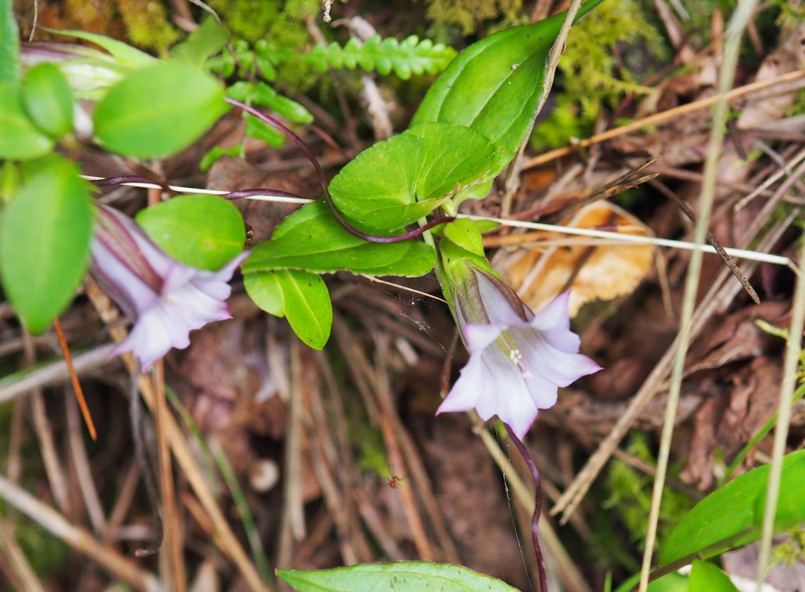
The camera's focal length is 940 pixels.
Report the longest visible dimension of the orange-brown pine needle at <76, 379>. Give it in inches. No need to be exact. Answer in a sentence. The real-world length of the orange-brown pine needle at <76, 379> comes to approximately 1 inch.
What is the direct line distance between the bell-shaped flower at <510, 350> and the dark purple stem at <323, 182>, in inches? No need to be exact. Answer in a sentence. Measured point to point, the bell-shaped flower at <510, 350> and the dark purple stem at <323, 182> are 2 inches apart.
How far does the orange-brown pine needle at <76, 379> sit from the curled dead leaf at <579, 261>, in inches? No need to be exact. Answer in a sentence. Going straight from the curled dead leaf at <579, 261> to the orange-brown pine needle at <76, 379> covers 4 inches.
